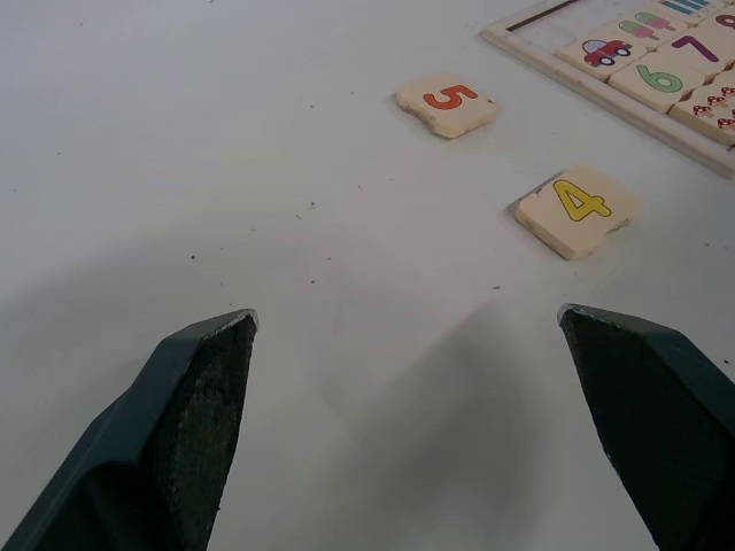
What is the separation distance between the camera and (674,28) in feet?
0.728

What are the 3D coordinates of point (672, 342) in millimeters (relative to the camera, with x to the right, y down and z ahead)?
(49, 11, 72)

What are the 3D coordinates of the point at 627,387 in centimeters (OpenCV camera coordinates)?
(4.5, 2.0, 7.8)

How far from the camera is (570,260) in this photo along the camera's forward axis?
0.480 ft

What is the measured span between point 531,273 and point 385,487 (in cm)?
7.9

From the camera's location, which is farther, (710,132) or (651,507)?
(710,132)

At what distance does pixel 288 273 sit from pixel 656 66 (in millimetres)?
192

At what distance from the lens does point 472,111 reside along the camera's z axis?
0.607 feet

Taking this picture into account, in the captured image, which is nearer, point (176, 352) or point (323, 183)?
point (176, 352)

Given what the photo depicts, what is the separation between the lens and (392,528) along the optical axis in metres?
0.101

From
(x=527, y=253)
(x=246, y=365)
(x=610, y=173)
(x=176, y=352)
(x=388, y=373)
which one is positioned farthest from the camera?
(x=610, y=173)

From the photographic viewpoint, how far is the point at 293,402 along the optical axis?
0.118 metres

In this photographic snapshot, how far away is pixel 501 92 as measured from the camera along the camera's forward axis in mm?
198

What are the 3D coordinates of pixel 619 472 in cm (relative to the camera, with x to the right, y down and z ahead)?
(4.5, 3.5, 7.9)

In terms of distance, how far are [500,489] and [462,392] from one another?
0.025 m

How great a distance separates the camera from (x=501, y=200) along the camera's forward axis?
16.2cm

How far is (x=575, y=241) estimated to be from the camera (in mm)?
145

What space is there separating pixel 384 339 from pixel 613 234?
0.291ft

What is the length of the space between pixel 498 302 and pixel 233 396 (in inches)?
3.33

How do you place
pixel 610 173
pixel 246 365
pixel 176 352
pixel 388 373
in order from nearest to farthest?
pixel 176 352, pixel 246 365, pixel 388 373, pixel 610 173

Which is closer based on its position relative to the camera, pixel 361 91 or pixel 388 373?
pixel 388 373

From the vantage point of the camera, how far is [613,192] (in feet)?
0.523

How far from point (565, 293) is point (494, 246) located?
27mm
